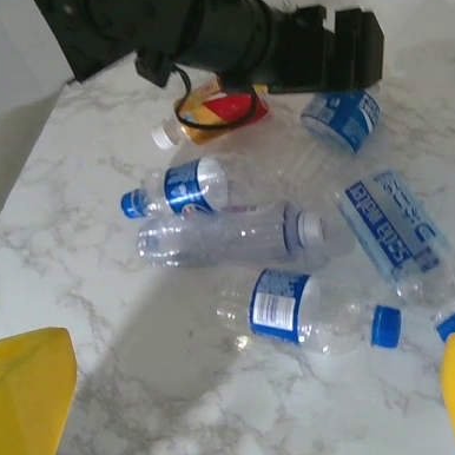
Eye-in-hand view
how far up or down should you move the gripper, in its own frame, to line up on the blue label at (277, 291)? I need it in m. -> Down: 0.165 meters
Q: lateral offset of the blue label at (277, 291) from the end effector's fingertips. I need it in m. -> Right: 0.014 meters
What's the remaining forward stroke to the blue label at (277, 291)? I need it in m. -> 0.228 meters
